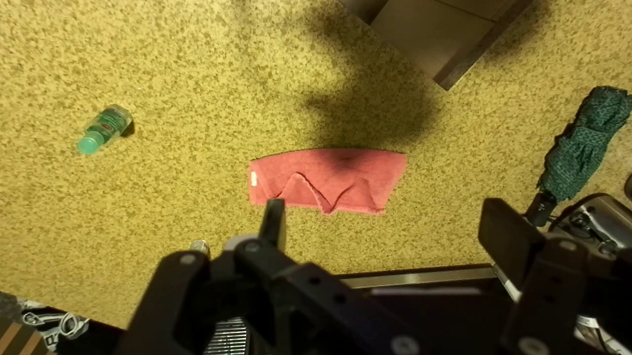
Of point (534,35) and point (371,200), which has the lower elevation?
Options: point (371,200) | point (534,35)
point (534,35)

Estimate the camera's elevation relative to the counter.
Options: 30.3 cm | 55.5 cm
55.5 cm

